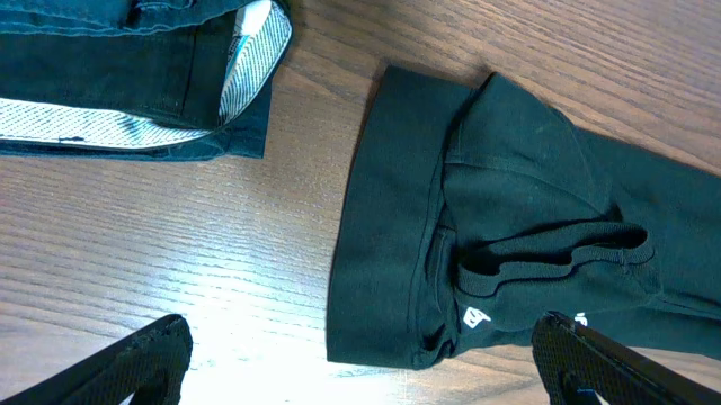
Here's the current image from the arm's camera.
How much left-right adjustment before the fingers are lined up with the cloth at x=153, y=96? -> left: 9.6cm
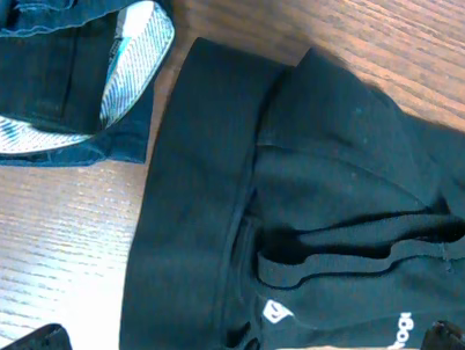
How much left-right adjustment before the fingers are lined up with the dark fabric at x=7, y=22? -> left: 10.8cm
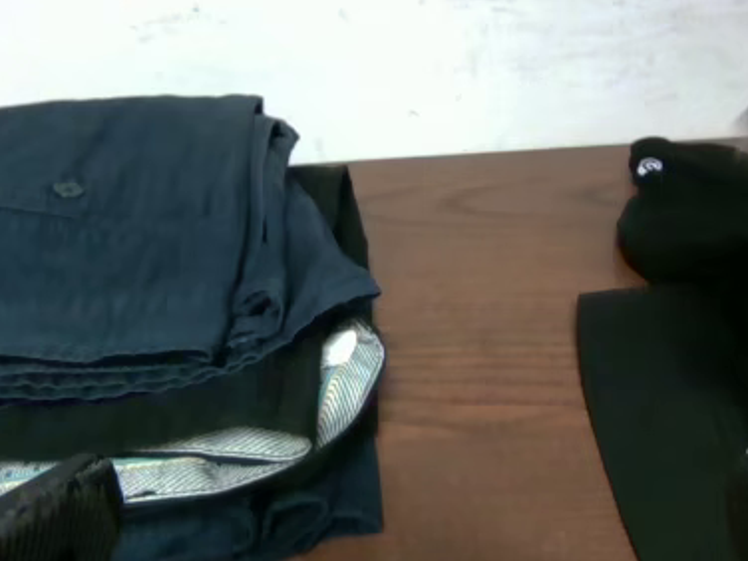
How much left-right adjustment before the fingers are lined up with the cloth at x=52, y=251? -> left: 17.1cm
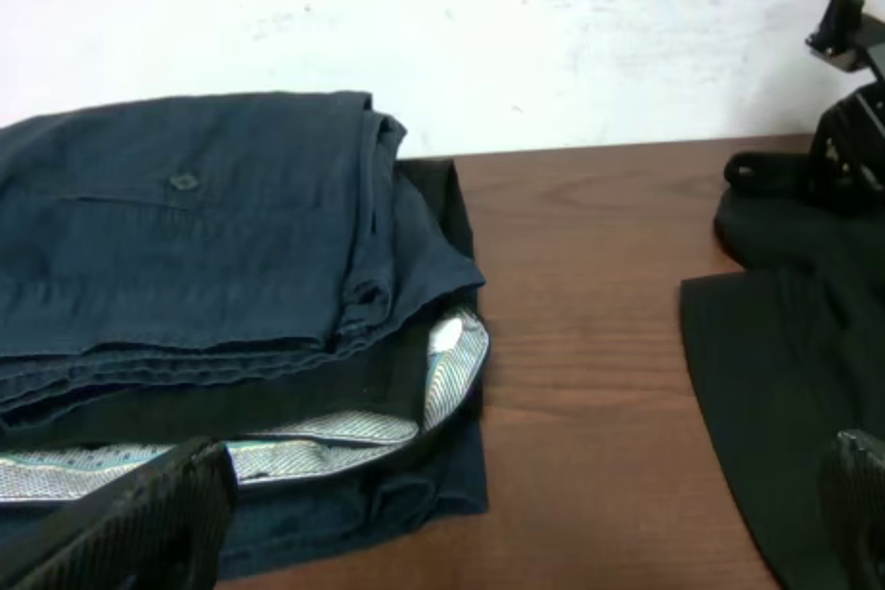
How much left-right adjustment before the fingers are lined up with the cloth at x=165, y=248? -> left: 17.2cm
